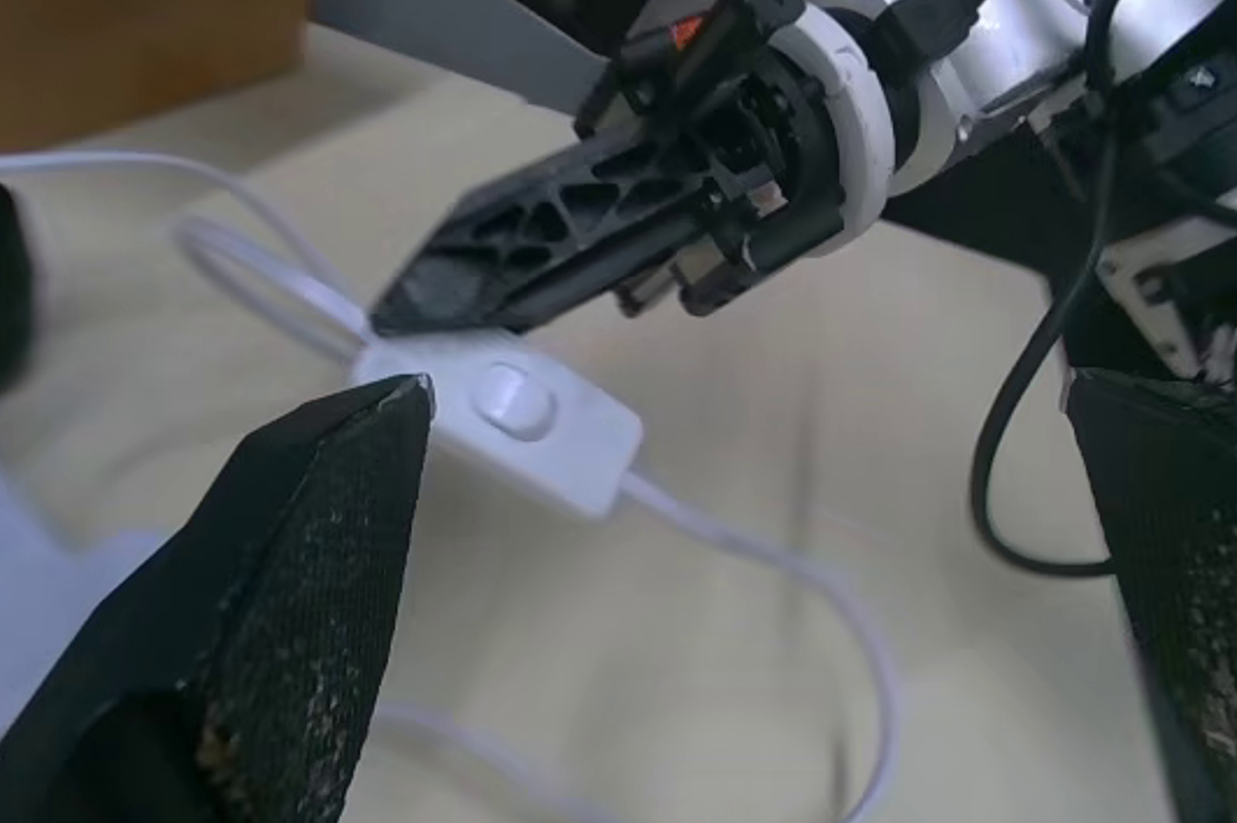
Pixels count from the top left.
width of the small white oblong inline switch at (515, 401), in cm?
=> Somewhere near 1.6 centimetres.
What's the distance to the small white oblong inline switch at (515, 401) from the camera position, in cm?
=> Roughly 16.9 centimetres from the viewpoint.
